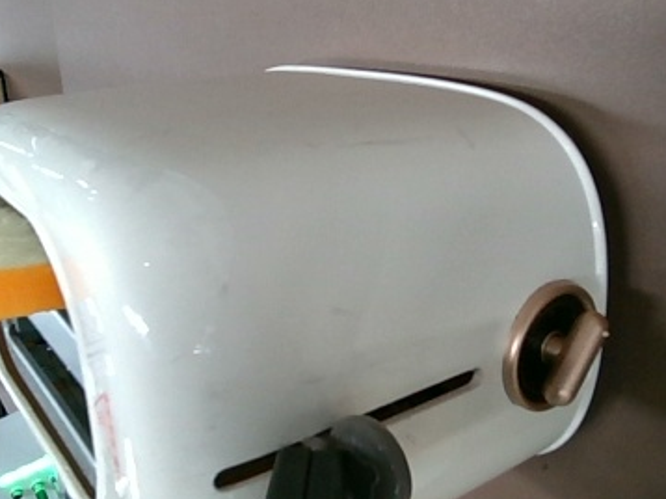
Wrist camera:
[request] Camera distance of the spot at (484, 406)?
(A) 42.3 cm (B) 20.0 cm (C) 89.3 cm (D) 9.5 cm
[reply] B
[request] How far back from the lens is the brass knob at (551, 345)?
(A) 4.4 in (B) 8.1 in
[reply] B
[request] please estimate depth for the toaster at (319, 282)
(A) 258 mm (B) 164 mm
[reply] B
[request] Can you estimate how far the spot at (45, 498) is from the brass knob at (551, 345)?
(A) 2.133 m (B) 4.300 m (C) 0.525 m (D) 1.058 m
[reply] D
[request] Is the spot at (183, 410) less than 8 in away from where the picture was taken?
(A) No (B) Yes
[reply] B
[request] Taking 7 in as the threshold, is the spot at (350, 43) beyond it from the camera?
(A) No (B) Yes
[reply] B
